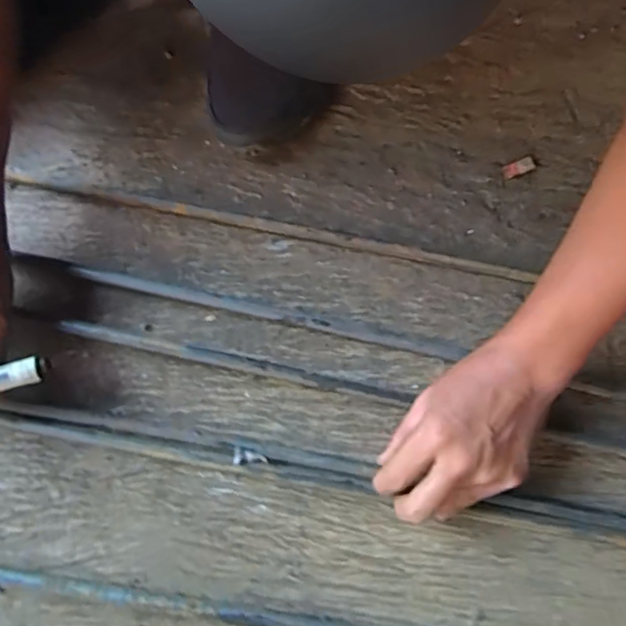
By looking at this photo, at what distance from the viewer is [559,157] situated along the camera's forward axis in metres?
0.476

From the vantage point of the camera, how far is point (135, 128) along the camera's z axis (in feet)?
1.584

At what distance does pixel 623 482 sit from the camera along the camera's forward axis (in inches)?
16.51

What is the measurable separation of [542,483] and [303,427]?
187 millimetres

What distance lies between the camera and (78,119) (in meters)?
0.486

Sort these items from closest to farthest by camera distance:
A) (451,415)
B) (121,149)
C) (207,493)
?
(451,415) < (207,493) < (121,149)

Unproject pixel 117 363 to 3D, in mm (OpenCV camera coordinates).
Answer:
(-155, 40, 432)

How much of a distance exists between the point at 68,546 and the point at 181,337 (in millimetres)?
174

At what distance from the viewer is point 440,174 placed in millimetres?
475

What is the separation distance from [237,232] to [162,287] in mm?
79

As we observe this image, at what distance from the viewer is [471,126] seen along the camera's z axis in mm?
485

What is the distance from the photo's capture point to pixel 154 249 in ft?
1.492

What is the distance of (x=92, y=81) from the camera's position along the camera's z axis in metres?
0.496

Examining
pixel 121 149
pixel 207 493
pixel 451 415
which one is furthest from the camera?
pixel 121 149

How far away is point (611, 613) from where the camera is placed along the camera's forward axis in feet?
1.303

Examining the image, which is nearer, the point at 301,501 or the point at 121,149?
the point at 301,501

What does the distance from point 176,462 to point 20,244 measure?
0.219m

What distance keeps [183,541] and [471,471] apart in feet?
0.703

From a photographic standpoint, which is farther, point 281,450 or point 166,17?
point 166,17

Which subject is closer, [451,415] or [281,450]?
[451,415]

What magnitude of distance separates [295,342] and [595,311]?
21.7cm

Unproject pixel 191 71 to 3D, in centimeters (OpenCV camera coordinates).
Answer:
(-10.9, -21.6, 48.9)

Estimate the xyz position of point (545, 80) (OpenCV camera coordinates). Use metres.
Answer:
(0.212, -0.212, 0.497)
